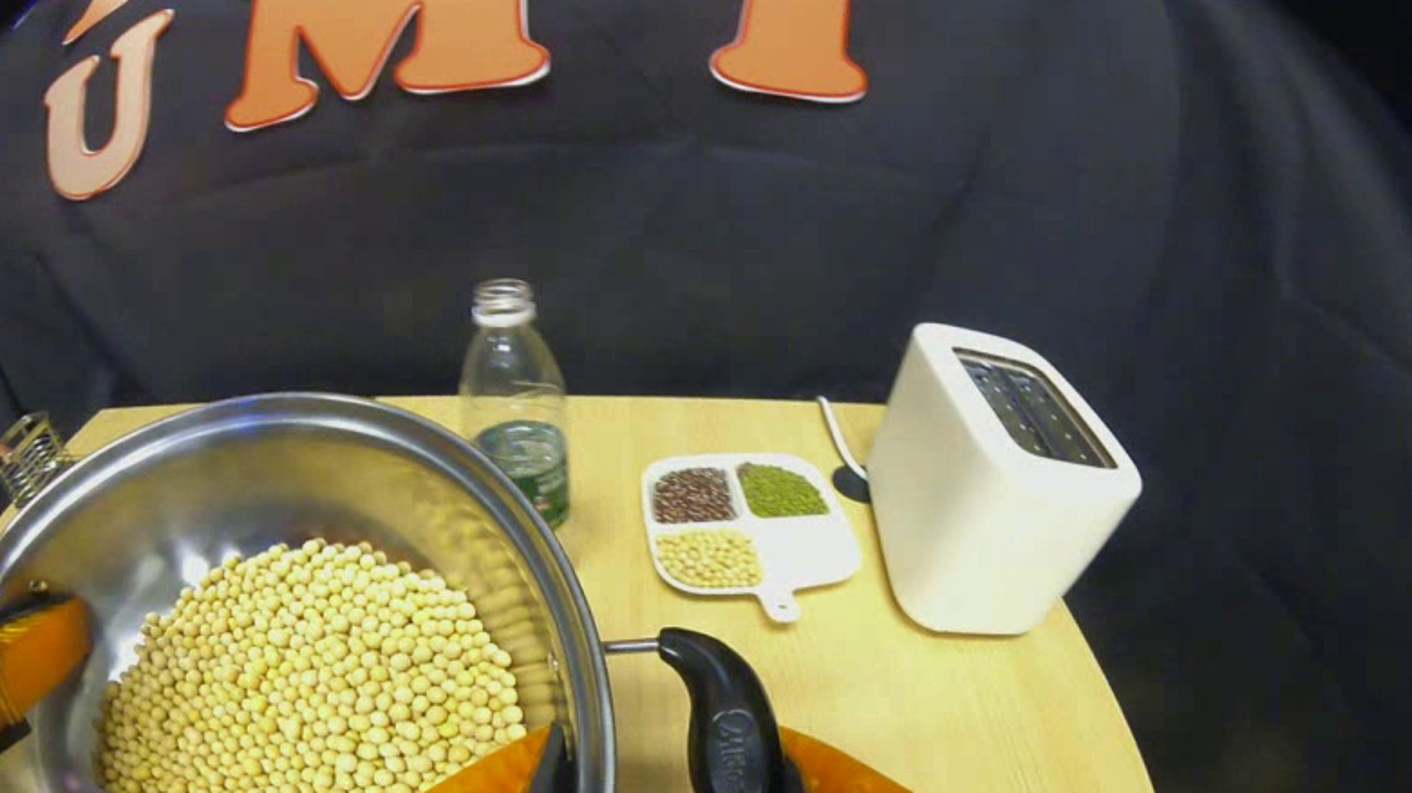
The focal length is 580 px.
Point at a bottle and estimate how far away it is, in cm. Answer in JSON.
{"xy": [510, 378], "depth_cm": 29.1}
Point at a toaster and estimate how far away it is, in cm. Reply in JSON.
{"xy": [1000, 468], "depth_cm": 27.3}
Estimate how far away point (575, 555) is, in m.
0.42
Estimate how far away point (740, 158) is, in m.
0.52
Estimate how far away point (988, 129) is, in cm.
46.6
